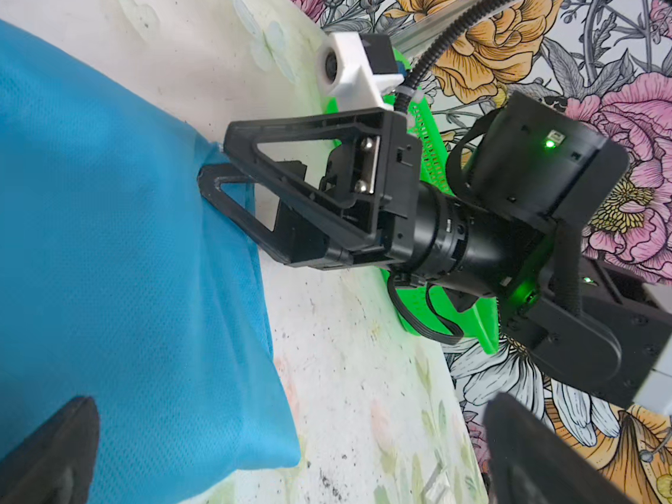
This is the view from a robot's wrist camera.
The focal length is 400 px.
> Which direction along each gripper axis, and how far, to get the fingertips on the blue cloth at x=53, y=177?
0.096 meters left / 0.022 meters up / 0.082 meters forward
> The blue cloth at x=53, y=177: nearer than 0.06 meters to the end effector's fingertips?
No
